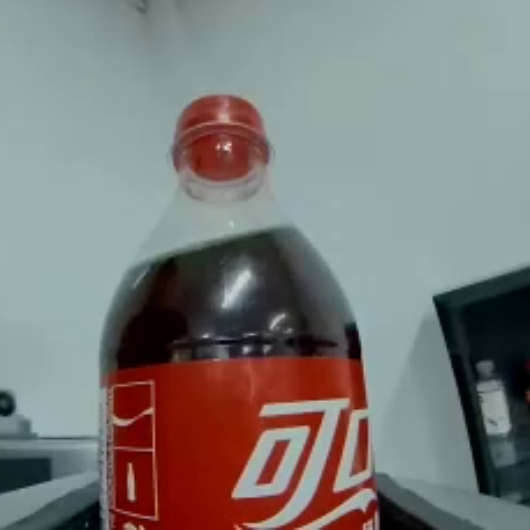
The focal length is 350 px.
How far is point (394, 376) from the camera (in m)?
0.979
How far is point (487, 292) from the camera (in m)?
0.534
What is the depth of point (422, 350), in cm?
93.9
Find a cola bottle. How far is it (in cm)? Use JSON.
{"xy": [237, 454], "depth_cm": 7.0}
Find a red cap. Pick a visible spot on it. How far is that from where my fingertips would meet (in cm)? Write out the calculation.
Where the fingertips would meet: at (213, 471), depth ≈ 10.7 cm
Red cap: at (221, 142), depth ≈ 10.4 cm
Ahead = object depth - fingertip depth = 10.4 - 10.7 = -0.3 cm
Right of the fingertips ≈ 0.2 cm
Down from the fingertips ≈ -10.5 cm
Total distance = sqrt(ahead^2 + right^2 + down^2) = sqrt((-0.3)^2 + 0.2^2 + (-10.5)^2) = 10.5 cm
